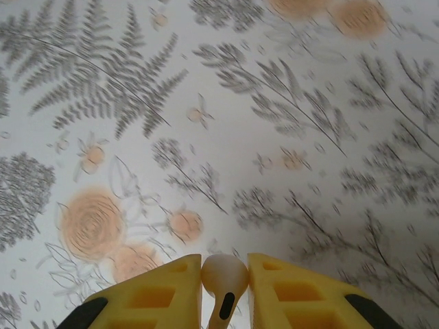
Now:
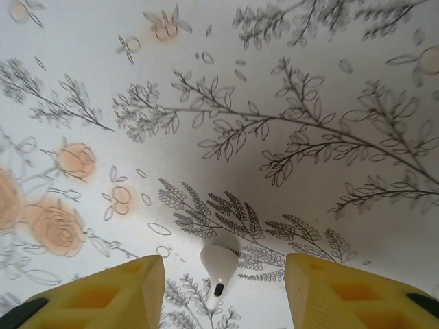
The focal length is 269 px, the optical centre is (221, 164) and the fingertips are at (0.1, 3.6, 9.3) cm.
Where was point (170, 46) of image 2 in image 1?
[292, 173]
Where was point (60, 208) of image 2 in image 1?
[151, 257]
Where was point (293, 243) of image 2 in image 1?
out of view
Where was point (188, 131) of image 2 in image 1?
[287, 235]
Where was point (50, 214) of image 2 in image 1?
[140, 260]
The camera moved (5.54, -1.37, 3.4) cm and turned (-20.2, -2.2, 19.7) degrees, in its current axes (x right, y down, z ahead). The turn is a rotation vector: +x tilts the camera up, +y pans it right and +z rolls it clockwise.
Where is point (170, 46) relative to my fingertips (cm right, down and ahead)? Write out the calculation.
Match in image 1: (292, 173)
Lens distortion: small
Without the rotation = (292, 173) rotated by (20.2, 2.2, -19.7) degrees = (290, 47)
Shift in x = 290 - 170 = 120 px
Pixels from centre = 290 - 221 = 69 px
Depth = (focal length * move right - pixels from centre * move ahead) / shift = (269 * 5.54 - 69 * 3.4) / 120 = (1490.26 - 234.6) / 120 = 1255.66 / 120 = 10.5 cm
Right of the camera = (x - centre x) * depth / focal length = (170 - 221) * 10.5 / 269 = -2.0 cm
Down from the camera = (y - centre y) * depth / focal length = (46 - 164) * 10.5 / 269 = -4.6 cm
From the fingertips = (right, down, depth) - fingertips = (-2.0, -4.6, 10.5) - (0.1, 3.6, 9.3) = (-2.1, -8.2, 1.2) cm
If I closed now, would that point be between the fingertips? no
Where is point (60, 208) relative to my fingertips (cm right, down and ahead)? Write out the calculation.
Match in image 1: (151, 257)
Lens distortion: small
Without the rotation = (151, 257) rotated by (20.2, 2.2, -19.7) degrees = (183, 175)
Shift in x = 183 - 60 = 123 px
Pixels from centre = 183 - 221 = -38 px
Depth = (focal length * move right - pixels from centre * move ahead) / shift = (269 * 5.54 - (-38) * 3.4) / 123 = (1490.26 - (-129.2)) / 123 = 1619.46 / 123 = 13.2 cm
Right of the camera = (x - centre x) * depth / focal length = (60 - 221) * 13.2 / 269 = -7.9 cm
Down from the camera = (y - centre y) * depth / focal length = (208 - 164) * 13.2 / 269 = 2.2 cm
From the fingertips = (right, down, depth) - fingertips = (-7.9, 2.2, 13.2) - (0.1, 3.6, 9.3) = (-8.0, -1.4, 3.9) cm
If I closed now, would that point be between the fingertips? no
